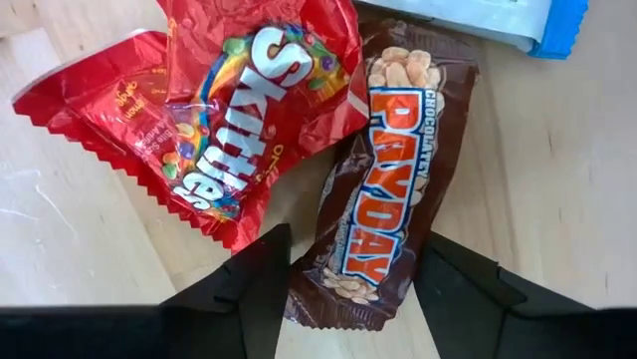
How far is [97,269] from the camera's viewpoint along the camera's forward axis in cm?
10.1

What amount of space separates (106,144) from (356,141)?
6.3 centimetres

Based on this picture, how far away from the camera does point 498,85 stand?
106 mm

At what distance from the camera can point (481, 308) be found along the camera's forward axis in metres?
0.07

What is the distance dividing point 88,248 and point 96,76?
0.05 metres

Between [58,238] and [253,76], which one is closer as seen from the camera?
[253,76]

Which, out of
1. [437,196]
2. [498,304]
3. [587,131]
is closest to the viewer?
[498,304]

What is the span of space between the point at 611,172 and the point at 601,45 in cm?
4.7

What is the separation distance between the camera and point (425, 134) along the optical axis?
0.256 feet

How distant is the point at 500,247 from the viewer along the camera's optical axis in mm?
123

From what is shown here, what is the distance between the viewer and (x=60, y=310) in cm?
3.5

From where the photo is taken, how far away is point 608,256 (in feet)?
0.43

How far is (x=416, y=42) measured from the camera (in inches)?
3.04

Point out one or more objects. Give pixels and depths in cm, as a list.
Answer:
- brown candy bar (383,189): 8.2 cm

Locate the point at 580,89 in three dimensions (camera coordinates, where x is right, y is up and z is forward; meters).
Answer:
(0.090, 0.032, 0.111)

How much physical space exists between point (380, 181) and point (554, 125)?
0.253 feet

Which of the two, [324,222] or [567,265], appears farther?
[567,265]

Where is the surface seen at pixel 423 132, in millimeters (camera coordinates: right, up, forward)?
(25, 12, 78)
